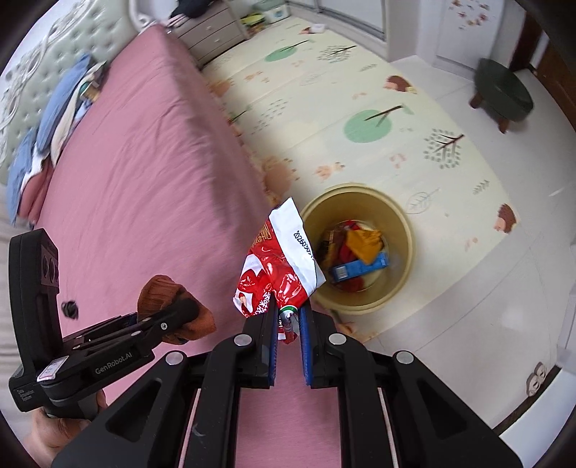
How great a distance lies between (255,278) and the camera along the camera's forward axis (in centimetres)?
12.8

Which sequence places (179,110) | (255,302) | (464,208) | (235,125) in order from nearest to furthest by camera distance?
(255,302)
(179,110)
(464,208)
(235,125)

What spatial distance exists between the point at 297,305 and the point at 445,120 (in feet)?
3.33

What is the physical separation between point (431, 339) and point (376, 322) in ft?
0.76

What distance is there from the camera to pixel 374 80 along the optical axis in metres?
0.76

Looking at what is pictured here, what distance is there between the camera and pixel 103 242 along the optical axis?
352 mm

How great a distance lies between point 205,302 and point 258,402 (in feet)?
0.48

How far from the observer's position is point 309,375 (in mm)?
66

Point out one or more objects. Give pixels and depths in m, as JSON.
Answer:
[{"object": "floor mat", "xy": [324, 119], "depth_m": 0.797}, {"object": "bed", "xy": [137, 173], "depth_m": 0.344}, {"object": "yellow bin", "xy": [401, 220], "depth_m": 0.440}]

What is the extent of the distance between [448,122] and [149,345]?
3.599ft

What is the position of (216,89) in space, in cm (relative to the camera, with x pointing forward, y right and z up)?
(98.8, -40.3, 86.1)

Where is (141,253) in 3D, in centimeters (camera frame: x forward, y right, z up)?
(30.6, -24.0, -2.0)

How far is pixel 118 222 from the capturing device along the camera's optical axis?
340mm

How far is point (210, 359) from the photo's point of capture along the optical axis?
65 millimetres

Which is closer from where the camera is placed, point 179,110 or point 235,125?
point 179,110

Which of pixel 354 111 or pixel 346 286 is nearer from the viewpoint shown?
pixel 346 286

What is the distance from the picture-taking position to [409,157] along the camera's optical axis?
0.69 meters

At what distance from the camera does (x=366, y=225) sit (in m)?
0.68
